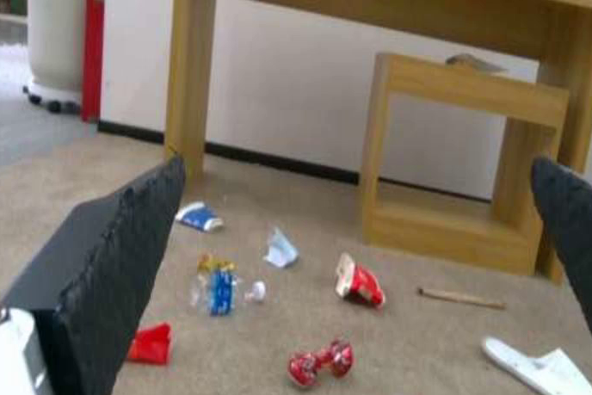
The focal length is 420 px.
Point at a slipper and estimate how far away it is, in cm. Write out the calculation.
Location: (551, 375)
Edges: (541, 393), (566, 355)
Apparent span = √((566 − 541)² + (393 − 355)²) = 45 px
Actual span ≈ 9.1 cm
Distance = focal length × actual span ÷ apparent span = 420 × 9.1 ÷ 45 = 84.9 cm
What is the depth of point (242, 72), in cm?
196.0
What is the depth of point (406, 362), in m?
0.869
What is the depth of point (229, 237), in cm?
124.3
